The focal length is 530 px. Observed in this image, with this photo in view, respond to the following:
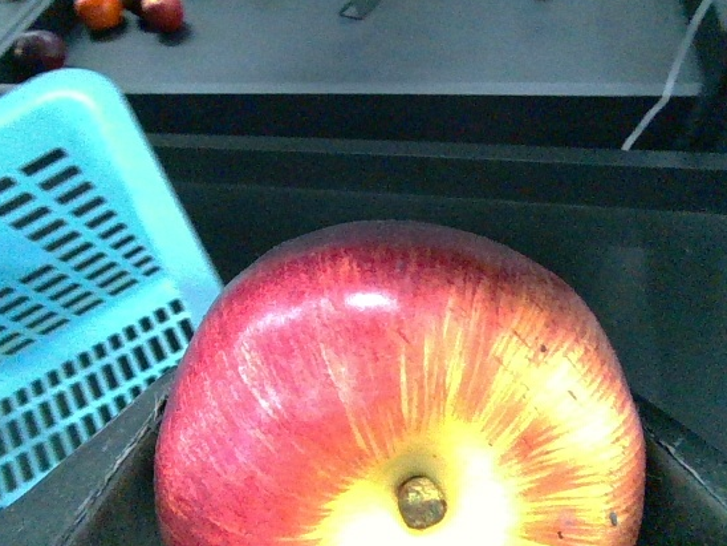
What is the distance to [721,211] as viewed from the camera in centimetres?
59.8

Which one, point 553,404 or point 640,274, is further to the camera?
point 640,274

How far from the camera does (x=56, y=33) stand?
0.975 meters

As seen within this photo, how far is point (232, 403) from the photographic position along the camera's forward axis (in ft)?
0.201

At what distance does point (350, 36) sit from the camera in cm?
88.0

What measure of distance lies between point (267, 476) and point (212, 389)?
1.2 cm

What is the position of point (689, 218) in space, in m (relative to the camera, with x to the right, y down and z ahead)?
(0.369, -0.062, 0.606)

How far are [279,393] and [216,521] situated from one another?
0.017 metres

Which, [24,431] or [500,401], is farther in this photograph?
[24,431]

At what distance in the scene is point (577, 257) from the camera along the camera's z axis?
594 mm

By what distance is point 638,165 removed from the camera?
1.881 ft

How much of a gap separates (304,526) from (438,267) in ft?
0.113

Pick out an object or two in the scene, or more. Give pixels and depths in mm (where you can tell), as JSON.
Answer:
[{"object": "red apple", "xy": [403, 409], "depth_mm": 61}, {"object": "basket", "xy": [27, 303], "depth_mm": 348}, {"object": "dark ledge", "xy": [450, 157]}]

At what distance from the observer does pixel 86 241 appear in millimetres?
339

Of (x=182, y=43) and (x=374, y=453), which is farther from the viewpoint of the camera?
(x=182, y=43)

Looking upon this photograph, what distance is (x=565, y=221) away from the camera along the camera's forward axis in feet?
2.045

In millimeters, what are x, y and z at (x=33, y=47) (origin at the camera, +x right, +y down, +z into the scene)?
(-573, -393, 888)

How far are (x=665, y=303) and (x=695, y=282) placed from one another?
0.146 feet
